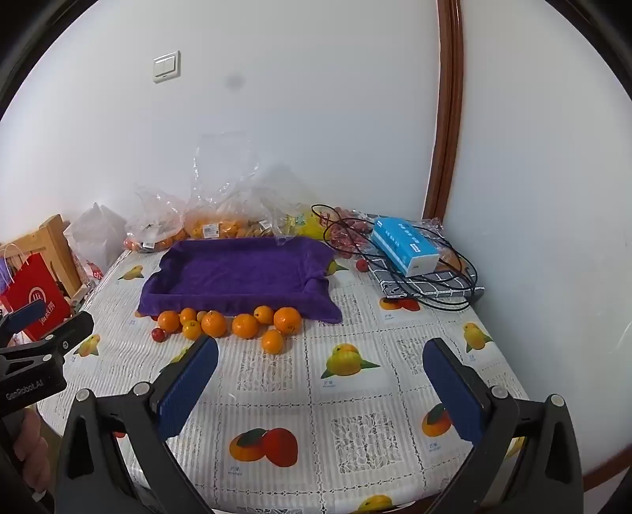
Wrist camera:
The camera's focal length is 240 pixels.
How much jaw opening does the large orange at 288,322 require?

Close to 4.3 centimeters.

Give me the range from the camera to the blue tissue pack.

Roughly 46.6 centimeters from the viewpoint.

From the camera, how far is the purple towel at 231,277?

48.7 centimeters or so.

